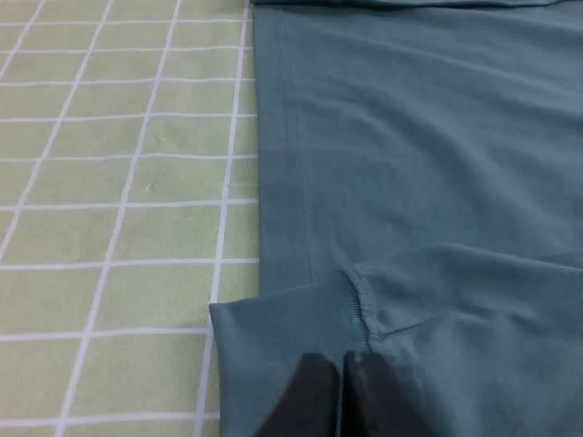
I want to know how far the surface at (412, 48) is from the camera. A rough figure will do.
46 centimetres
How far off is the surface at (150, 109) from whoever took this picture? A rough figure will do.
41 centimetres
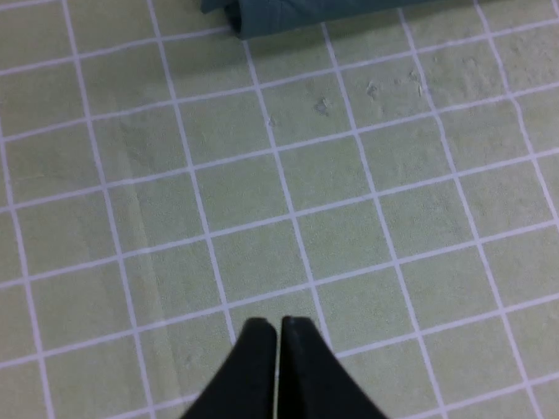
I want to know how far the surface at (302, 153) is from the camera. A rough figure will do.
32 centimetres
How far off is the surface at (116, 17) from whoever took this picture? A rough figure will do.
33 centimetres
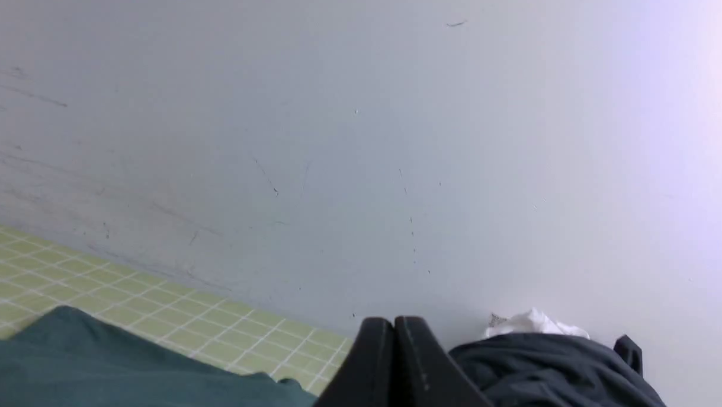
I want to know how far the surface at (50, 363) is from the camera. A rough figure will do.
46 centimetres
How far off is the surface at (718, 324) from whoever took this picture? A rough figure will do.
67 centimetres
